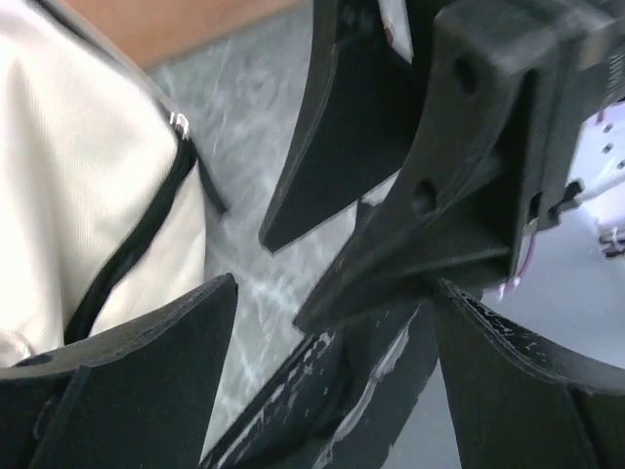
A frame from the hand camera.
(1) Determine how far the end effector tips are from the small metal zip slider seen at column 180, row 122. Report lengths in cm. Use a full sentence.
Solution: The small metal zip slider seen at column 180, row 122 sits 13.7 cm from the gripper's fingertips.
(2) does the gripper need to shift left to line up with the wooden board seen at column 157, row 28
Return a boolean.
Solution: True
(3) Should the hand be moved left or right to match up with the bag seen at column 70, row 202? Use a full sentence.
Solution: From the hand's current position, the bag seen at column 70, row 202 is to the left.
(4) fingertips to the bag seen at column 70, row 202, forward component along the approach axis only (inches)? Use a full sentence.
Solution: Looking down the gripper's axis, the fingertips are behind the bag seen at column 70, row 202 by 2.6 in.
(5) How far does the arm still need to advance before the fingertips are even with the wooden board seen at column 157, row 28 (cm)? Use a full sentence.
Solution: Along the tool axis, the wooden board seen at column 157, row 28 sits beyond the tool tip by 28.2 cm.
